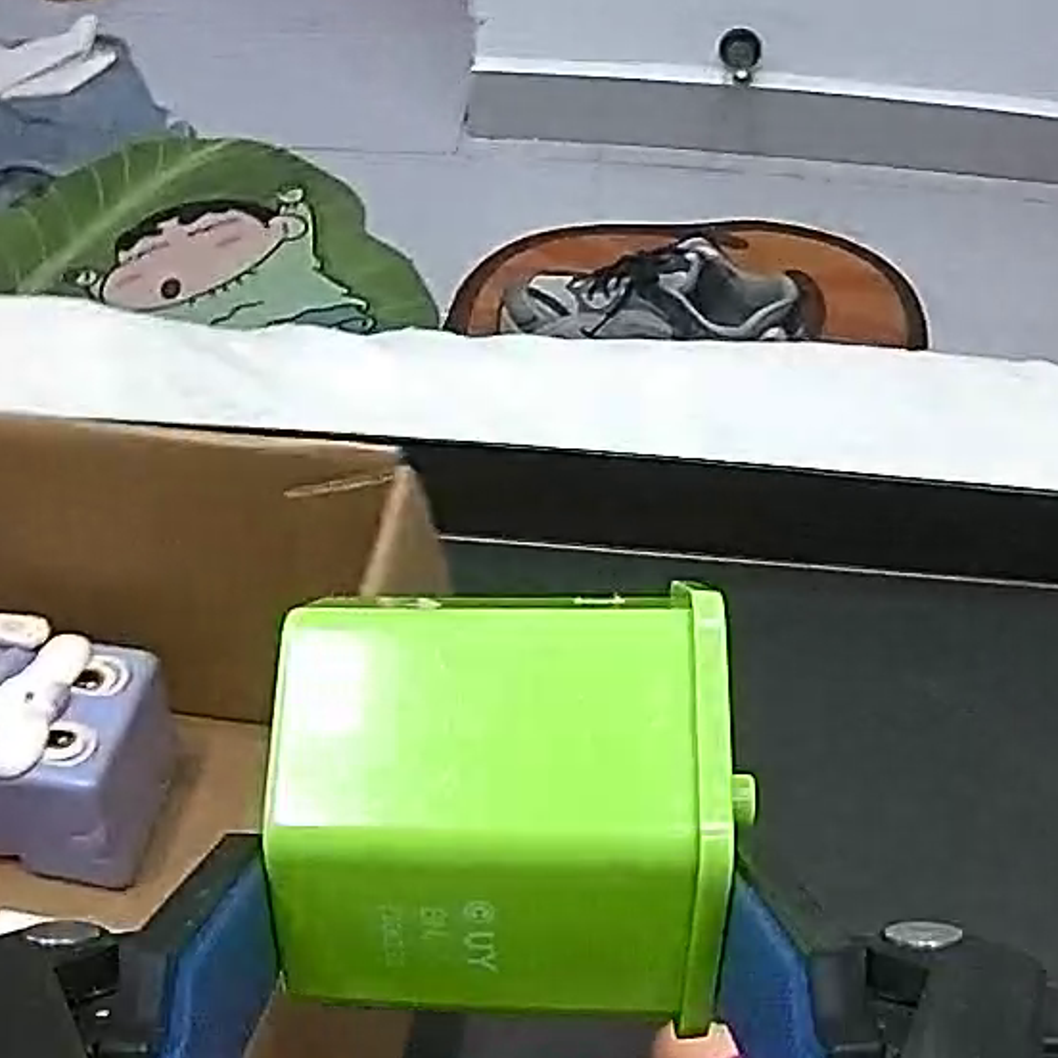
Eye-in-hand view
Query: Imagine the robot picked up the lime-green box at (497, 807) and placed it at the black tray at (995, 721). Would it have moved the object closer to the camera or farther from the camera?
Result: farther
Query: Which way, left or right, should the lime-green box at (497, 807) be dragged across the image to reach the black tray at (995, 721)?
Result: right
Query: Quick one: the lime-green box at (497, 807) wider than 0.091 m? Return a boolean.
Result: false
